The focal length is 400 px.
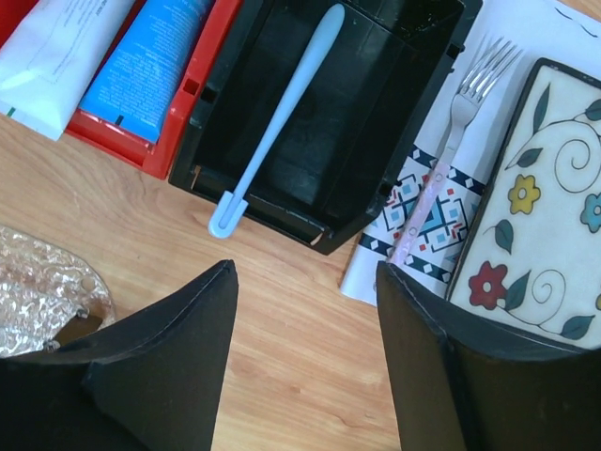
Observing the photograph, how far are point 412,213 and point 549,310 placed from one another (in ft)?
0.52

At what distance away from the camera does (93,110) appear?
0.23m

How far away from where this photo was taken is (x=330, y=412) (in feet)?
1.12

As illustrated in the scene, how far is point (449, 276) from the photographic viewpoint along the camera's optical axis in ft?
1.10

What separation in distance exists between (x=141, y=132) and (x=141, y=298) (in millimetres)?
126

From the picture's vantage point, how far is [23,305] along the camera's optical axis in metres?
0.28

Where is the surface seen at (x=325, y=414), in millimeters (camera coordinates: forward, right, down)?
(342, 21, 161)

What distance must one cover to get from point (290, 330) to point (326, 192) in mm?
114

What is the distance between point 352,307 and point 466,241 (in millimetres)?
106

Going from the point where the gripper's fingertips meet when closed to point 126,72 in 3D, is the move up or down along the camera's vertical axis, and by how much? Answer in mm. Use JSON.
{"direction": "up", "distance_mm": 105}

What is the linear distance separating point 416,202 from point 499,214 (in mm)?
70

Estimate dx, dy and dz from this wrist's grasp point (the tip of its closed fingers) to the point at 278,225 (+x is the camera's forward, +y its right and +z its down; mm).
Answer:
(121, -12, -18)

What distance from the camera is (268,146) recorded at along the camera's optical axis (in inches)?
10.16

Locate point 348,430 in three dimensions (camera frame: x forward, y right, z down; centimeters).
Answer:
(34.9, 4.2, 17.8)

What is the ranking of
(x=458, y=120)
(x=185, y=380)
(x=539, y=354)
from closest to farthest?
(x=539, y=354) → (x=185, y=380) → (x=458, y=120)

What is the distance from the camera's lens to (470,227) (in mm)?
321

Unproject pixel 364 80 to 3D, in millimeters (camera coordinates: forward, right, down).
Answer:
(300, 48, -109)

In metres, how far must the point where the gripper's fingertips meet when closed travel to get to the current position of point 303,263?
0.17

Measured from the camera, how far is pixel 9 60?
0.21 m

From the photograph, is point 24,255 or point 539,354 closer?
point 539,354

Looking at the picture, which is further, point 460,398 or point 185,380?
point 185,380

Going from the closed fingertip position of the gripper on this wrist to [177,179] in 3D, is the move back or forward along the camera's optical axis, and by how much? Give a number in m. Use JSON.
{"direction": "forward", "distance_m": 0.104}

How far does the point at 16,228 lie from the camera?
276 mm

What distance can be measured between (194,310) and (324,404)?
28.1 centimetres

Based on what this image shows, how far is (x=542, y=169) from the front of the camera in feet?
1.08

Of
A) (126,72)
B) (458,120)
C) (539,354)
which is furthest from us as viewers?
(458,120)

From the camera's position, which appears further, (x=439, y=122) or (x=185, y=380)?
(x=439, y=122)
